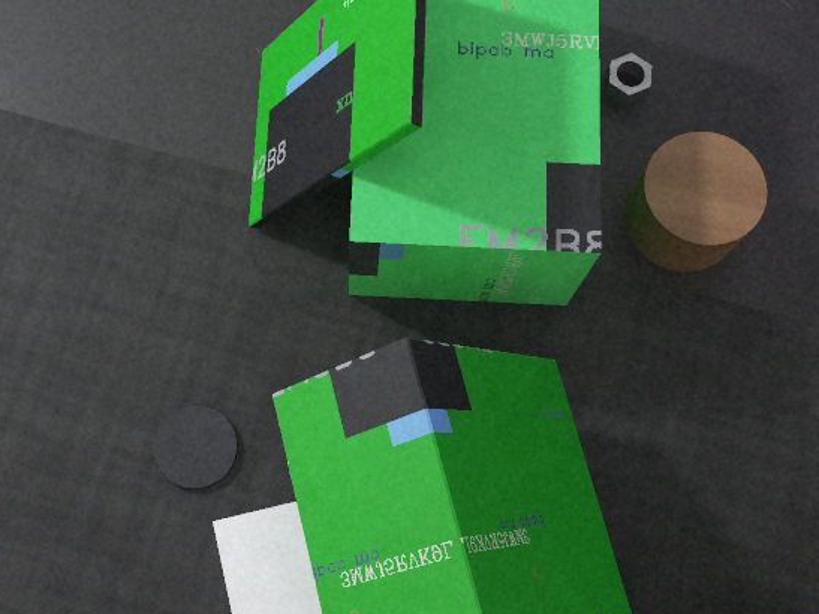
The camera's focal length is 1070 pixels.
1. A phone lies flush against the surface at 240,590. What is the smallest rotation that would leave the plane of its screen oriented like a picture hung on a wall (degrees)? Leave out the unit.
90
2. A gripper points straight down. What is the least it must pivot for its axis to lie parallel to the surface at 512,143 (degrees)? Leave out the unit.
90
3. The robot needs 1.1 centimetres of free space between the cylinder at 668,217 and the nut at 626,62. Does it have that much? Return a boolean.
True
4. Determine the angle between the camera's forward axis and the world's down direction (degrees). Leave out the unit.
18
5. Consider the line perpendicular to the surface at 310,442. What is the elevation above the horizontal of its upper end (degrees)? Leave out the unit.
53
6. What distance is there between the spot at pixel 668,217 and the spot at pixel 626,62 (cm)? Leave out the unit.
6.1
